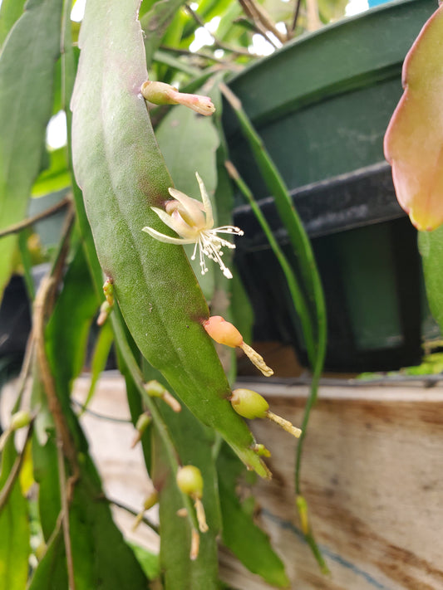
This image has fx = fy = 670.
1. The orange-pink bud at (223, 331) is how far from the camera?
12.1 cm
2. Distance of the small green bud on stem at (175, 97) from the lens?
12.4 cm
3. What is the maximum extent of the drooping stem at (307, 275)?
14.4 cm
